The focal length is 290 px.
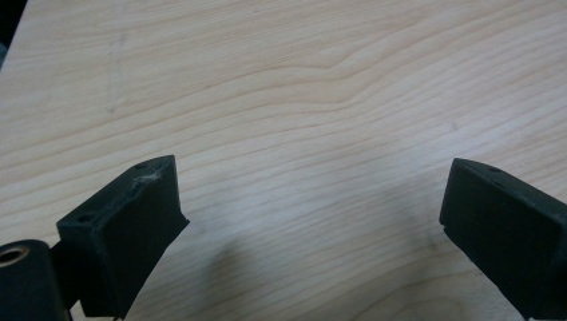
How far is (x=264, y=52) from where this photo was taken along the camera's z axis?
16.9 cm

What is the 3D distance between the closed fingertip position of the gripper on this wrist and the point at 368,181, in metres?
0.026

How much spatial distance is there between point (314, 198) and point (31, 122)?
0.561ft

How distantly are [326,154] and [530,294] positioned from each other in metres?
0.081

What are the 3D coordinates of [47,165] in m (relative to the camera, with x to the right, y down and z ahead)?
(-0.123, 0.002, 0.149)

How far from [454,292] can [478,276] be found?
0.033 ft

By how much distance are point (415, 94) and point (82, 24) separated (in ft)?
0.776

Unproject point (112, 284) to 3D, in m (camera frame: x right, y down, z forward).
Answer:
(-0.037, 0.027, 0.063)

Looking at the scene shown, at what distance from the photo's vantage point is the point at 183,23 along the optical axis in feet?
0.643

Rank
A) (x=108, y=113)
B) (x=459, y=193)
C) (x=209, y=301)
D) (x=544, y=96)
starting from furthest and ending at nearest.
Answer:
(x=108, y=113) > (x=544, y=96) > (x=209, y=301) > (x=459, y=193)

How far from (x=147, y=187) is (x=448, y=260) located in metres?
0.100

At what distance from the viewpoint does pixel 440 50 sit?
0.150 m

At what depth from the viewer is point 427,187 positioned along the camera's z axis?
0.114 m

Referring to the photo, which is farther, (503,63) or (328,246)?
(503,63)

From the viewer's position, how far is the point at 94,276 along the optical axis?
0.202ft

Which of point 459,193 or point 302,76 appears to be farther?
point 302,76

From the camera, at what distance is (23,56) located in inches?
7.96

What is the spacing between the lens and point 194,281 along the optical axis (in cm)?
10.9

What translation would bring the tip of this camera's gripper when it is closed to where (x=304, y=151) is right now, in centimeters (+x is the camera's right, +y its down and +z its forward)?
(0.0, -1.1, 1.8)

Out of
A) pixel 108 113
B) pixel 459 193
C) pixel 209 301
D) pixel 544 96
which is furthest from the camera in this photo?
pixel 108 113

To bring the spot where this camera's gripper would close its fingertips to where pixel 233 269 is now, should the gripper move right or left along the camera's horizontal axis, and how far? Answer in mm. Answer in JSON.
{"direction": "left", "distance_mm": 29}

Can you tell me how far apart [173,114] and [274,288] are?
103mm

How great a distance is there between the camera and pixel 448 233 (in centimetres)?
10.3

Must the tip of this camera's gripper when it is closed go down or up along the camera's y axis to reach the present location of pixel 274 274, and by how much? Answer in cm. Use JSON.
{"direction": "down", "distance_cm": 3.4}

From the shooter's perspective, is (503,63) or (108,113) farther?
(108,113)

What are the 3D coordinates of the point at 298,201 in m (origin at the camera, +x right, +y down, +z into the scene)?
(0.006, 0.017, 0.120)

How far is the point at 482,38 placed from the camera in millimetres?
150
